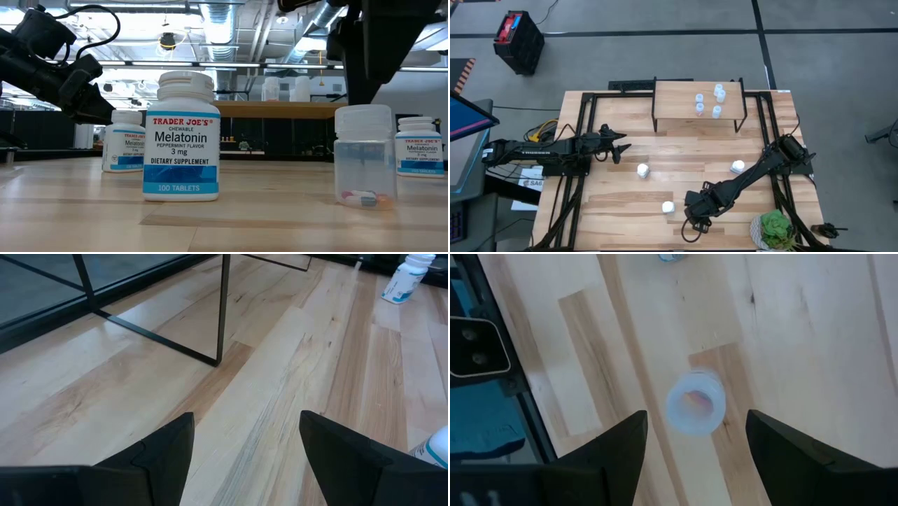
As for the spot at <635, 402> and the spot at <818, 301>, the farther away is the spot at <635, 402>.
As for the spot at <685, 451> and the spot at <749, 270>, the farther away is the spot at <685, 451>.
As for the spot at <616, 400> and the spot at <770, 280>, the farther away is the spot at <616, 400>.
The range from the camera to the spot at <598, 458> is 6.1 cm.
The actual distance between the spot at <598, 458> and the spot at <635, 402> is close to 12.6 cm.
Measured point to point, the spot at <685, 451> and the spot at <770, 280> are 14.3 cm apart.
